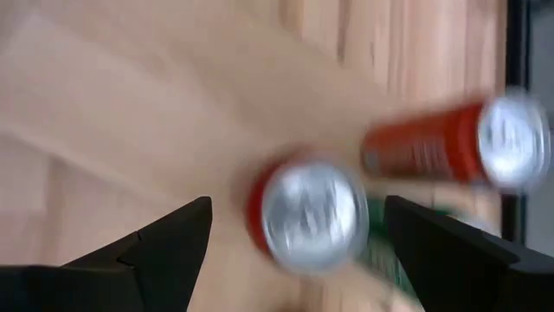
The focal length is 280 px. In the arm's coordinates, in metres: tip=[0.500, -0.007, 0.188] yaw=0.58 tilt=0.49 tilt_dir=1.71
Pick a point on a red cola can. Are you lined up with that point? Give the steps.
Red cola can: at (479, 143)
Spot straight below the gripper: (279, 198)
Gap right in the picture ≈ 0.121 m
Gap up in the picture ≈ 0.032 m
Picture right, in the arm's axes = (cos(yaw), sin(yaw)) = (cos(0.58), sin(0.58)) = (0.836, 0.548)
Picture up, in the arm's axes = (-sin(yaw), cos(yaw)) = (-0.548, 0.836)
Move = gap right * picture right + gap up * picture up = 0.121 * (0.836, 0.548) + 0.032 * (-0.548, 0.836) = (0.084, 0.093) m
Goal = tip + move = (0.500, -0.007) + (0.084, 0.093) = (0.584, 0.086) m
Distance to move = sqrt(0.084^2 + 0.093^2) = 0.125 m
Lined up (within 0.02 m)? 0.125 >= 0.02, so no
